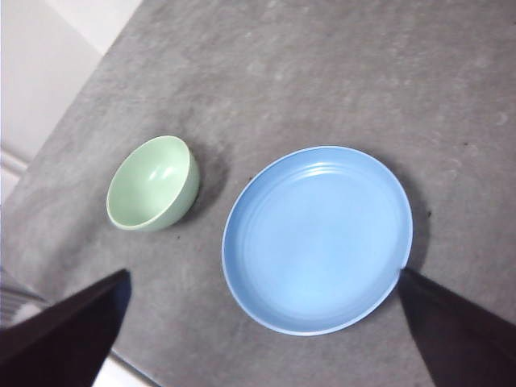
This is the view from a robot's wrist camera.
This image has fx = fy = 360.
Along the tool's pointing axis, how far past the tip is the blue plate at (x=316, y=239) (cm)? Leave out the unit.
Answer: 23.1
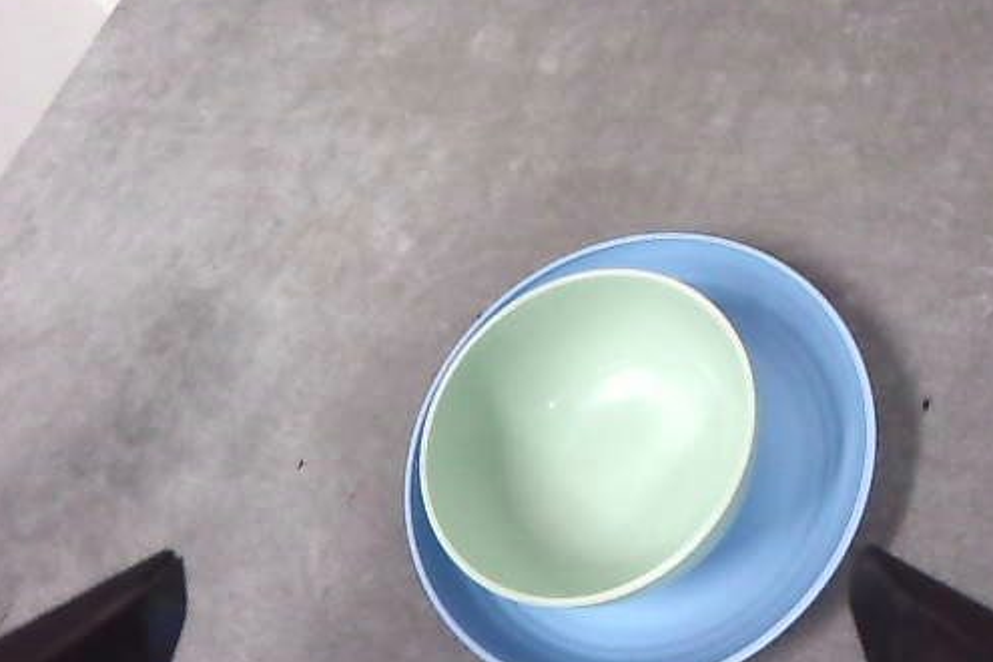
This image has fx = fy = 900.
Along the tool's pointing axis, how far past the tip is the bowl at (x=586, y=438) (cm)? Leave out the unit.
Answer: 25.3
